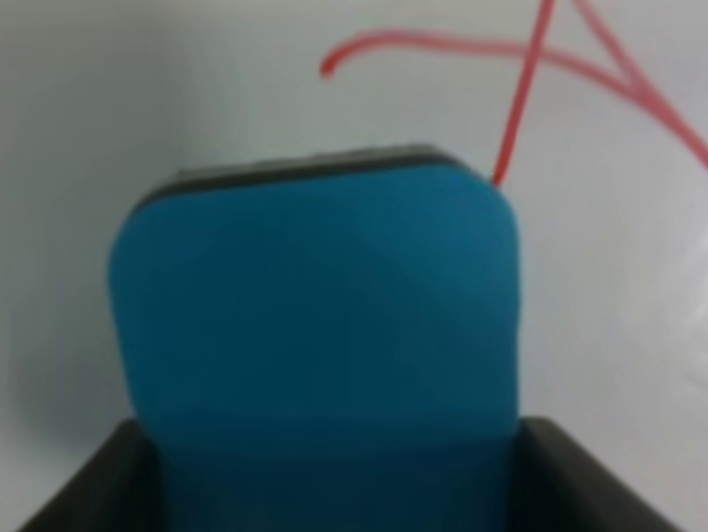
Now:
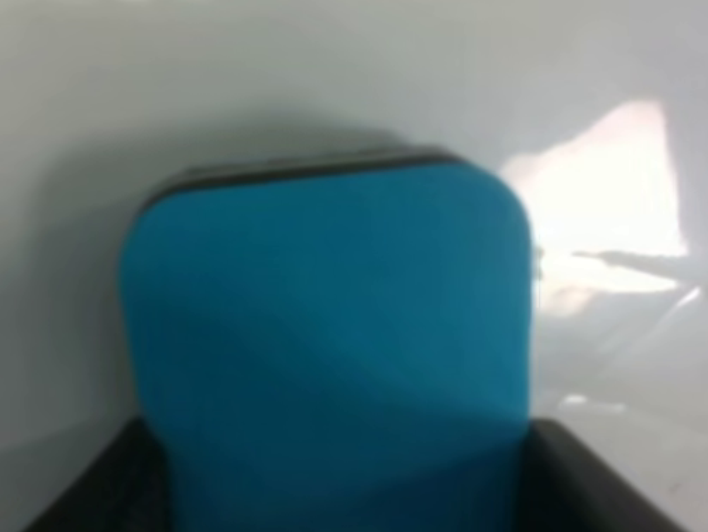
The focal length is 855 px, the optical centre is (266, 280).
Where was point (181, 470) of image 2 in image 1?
moved
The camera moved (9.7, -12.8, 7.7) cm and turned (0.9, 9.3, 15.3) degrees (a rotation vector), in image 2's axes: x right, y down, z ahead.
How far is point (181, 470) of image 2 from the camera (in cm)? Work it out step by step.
In image 1: it moved, so can't triangulate
Depth: about 10.6 cm
